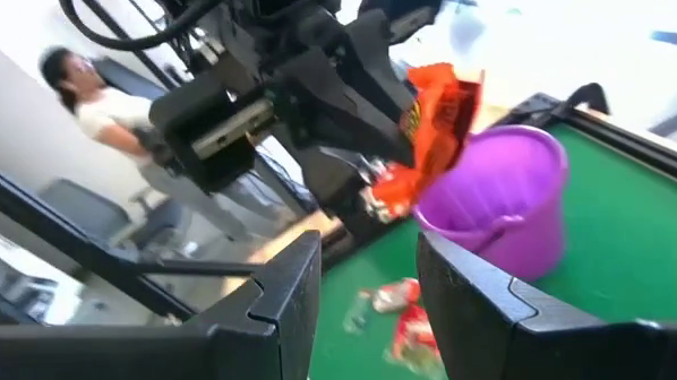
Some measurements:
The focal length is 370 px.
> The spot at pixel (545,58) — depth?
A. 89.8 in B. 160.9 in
A. 89.8 in
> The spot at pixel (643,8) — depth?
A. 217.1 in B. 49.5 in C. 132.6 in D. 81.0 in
D. 81.0 in
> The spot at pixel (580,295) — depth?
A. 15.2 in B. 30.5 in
A. 15.2 in
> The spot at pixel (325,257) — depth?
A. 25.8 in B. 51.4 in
A. 25.8 in
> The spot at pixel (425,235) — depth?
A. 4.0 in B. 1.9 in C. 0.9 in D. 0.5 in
A. 4.0 in
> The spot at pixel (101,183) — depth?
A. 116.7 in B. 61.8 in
A. 116.7 in
